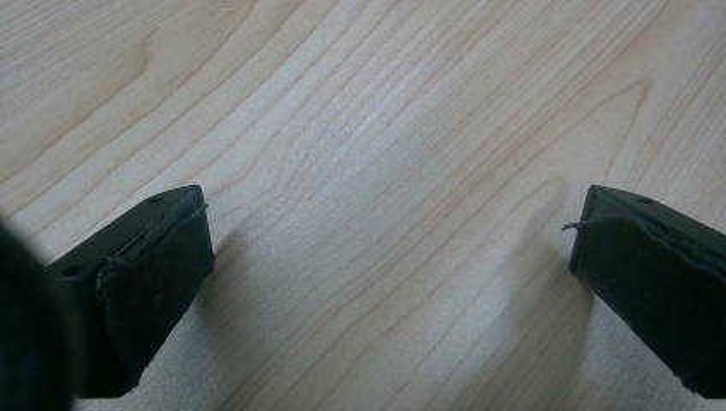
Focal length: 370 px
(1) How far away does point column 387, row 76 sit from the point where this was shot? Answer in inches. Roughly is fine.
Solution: About 5 inches.
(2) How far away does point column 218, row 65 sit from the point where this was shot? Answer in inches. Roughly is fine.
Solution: About 5 inches.
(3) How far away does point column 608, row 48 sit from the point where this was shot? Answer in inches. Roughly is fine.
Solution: About 5 inches.
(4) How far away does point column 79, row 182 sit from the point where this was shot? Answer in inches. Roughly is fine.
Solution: About 4 inches.
